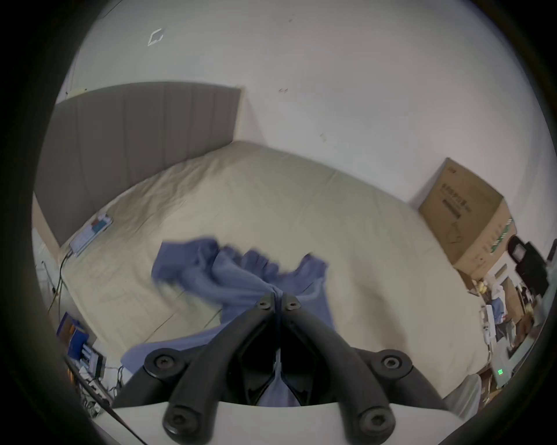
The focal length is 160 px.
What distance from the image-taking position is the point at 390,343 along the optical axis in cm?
24.0

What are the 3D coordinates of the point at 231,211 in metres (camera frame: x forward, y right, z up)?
(0.439, -0.130, 0.031)

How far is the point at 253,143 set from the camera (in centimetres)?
102.8

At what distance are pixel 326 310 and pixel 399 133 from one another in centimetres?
113.0

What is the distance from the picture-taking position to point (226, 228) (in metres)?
0.388

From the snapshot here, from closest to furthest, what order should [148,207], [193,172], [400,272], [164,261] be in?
1. [164,261]
2. [148,207]
3. [400,272]
4. [193,172]

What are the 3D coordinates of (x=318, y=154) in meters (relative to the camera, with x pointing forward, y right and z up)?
(1.017, 0.265, 0.458)

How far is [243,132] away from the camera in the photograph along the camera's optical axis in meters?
1.028

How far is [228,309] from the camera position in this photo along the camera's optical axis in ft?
0.763

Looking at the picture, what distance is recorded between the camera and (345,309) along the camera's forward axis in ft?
0.972

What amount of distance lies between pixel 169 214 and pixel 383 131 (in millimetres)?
1189

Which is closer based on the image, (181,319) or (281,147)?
(181,319)

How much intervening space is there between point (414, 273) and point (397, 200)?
2.337 feet

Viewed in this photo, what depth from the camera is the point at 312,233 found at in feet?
1.492

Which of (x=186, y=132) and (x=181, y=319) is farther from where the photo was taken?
(x=186, y=132)

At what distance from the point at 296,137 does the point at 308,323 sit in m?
1.105

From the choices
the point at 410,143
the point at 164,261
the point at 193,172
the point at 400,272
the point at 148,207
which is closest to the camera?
the point at 164,261

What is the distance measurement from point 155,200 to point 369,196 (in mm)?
950

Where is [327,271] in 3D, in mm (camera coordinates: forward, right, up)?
(362, 114, -114)

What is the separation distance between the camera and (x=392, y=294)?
34.6cm

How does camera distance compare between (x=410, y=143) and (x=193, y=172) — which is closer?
(x=193, y=172)

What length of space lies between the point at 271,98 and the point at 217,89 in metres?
0.387

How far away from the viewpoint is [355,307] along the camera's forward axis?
303mm
